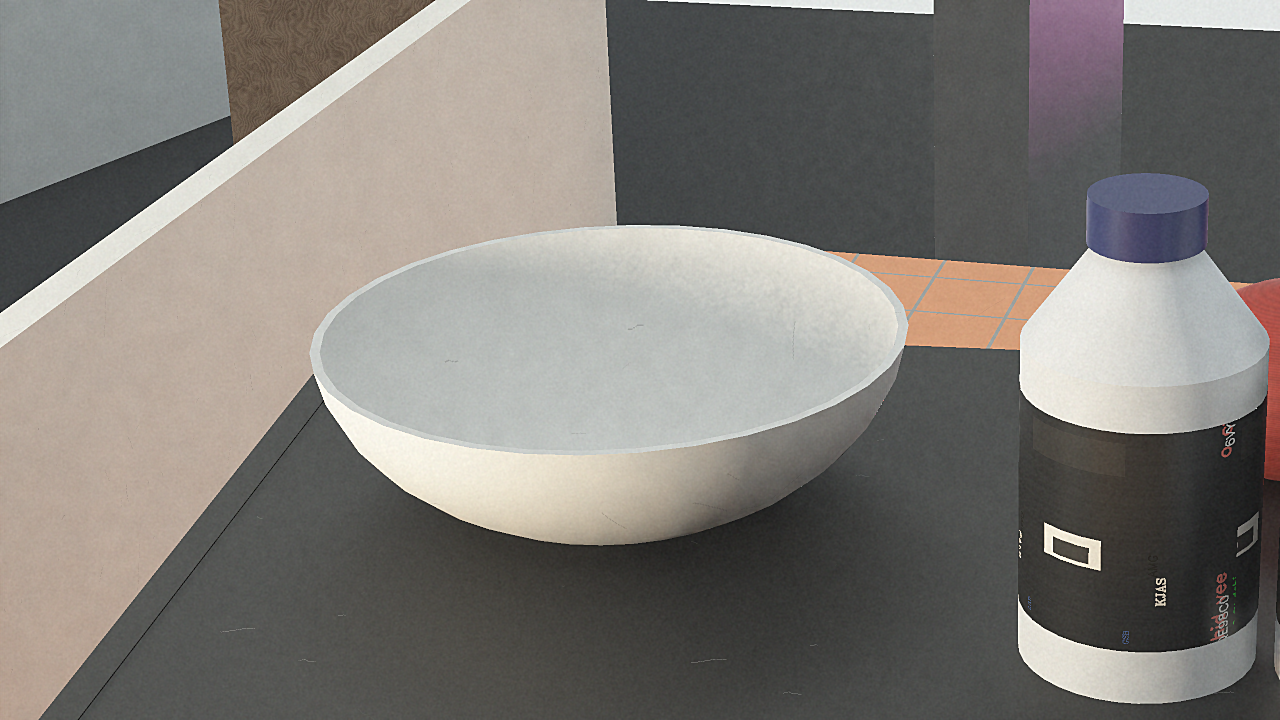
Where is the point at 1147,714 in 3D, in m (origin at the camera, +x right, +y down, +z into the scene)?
(0.129, 0.090, 0.730)

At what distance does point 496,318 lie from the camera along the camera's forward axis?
3.019 feet

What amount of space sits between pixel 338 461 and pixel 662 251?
12.6cm

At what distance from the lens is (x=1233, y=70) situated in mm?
4956

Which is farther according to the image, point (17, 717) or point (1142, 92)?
point (1142, 92)

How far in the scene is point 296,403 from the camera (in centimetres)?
93.6

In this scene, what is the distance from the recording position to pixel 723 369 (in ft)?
2.990

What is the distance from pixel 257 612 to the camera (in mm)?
803

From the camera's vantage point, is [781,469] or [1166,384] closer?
[1166,384]

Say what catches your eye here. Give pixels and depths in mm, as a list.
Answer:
- bowl (610, 377): 918 mm

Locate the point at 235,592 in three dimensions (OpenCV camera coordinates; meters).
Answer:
(-0.115, 0.066, 0.815)

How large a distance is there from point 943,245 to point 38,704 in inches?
100.60

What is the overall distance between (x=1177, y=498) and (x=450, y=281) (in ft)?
0.940

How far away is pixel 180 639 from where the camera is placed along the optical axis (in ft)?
2.594

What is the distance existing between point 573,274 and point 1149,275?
10.52 inches

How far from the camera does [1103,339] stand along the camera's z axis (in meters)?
0.706

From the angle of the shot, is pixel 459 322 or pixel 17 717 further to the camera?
pixel 17 717

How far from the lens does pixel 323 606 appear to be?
80.5cm
